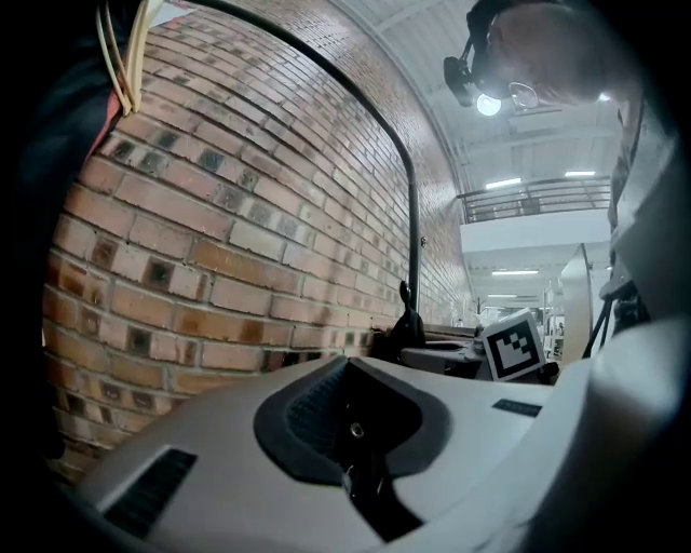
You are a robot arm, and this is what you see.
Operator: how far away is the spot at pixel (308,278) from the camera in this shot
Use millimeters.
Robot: 412
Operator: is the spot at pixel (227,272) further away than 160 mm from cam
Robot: Yes
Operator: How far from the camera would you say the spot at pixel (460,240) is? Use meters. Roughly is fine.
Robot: 3.26
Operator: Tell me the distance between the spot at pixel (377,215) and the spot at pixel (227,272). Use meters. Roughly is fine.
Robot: 0.58
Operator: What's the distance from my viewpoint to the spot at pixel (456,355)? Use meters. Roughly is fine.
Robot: 0.19
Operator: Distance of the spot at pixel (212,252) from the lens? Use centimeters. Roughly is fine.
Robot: 26
